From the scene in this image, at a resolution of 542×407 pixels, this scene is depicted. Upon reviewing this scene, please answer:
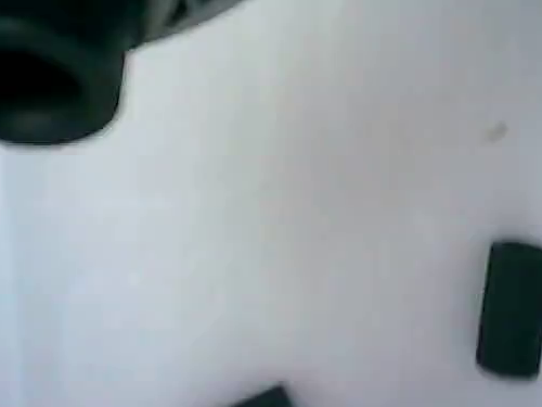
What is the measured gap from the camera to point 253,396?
0.841 ft

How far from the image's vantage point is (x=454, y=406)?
0.819 ft

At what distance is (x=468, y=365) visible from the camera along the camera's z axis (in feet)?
0.828

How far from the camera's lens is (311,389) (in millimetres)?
256

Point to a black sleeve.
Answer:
[516,309]

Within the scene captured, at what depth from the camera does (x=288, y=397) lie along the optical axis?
255mm
